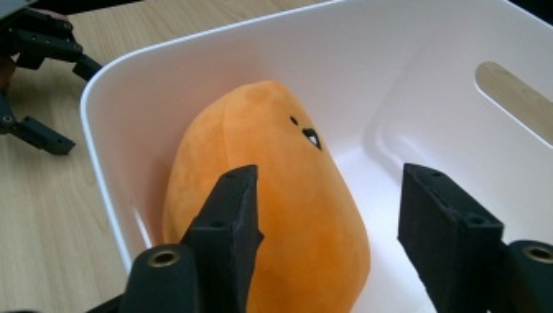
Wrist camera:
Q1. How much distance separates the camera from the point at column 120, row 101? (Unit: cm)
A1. It's about 17.4 cm away.

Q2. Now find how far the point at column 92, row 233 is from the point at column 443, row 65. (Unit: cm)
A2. roughly 29.6 cm

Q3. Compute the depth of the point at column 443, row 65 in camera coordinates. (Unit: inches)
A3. The depth is 10.5 in.

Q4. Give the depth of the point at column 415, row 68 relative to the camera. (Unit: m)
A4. About 0.278 m.

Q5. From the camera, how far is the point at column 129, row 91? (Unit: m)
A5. It's 0.176 m away.

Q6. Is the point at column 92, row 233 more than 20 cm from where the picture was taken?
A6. Yes.

